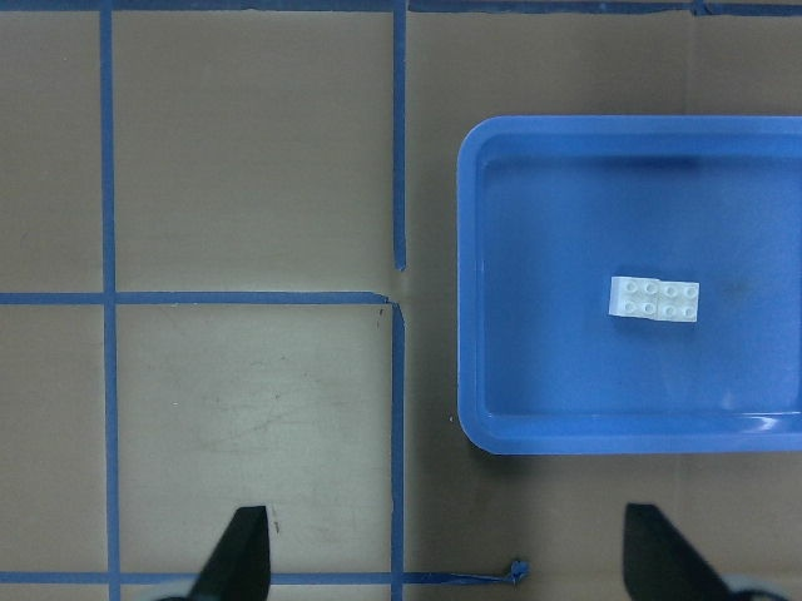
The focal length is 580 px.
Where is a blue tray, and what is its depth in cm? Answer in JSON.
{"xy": [572, 203], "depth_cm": 48.2}
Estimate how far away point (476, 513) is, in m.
0.49
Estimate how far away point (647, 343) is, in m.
0.49
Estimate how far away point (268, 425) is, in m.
0.49
